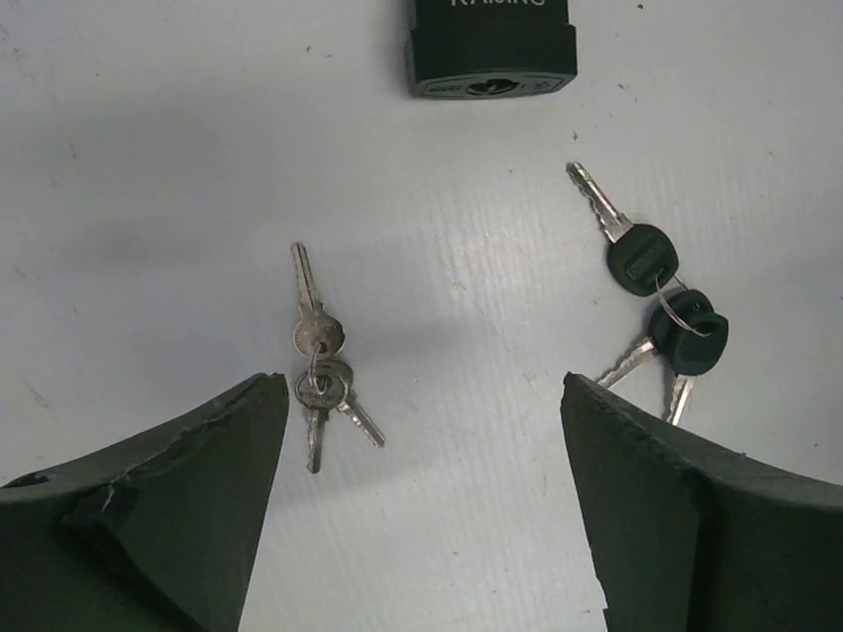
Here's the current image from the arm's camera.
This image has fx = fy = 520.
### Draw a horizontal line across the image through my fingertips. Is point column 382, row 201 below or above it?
In the image, point column 382, row 201 is above the fingertips.

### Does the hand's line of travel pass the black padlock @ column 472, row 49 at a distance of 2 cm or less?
no

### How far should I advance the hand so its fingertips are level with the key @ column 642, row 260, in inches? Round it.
Something like 3 in.

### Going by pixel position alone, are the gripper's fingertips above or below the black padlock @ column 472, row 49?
In the photo, the gripper's fingertips are below the black padlock @ column 472, row 49.

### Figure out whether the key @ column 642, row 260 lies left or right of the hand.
Easy: right.

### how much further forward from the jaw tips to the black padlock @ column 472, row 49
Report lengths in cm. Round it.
That'd be 9 cm.

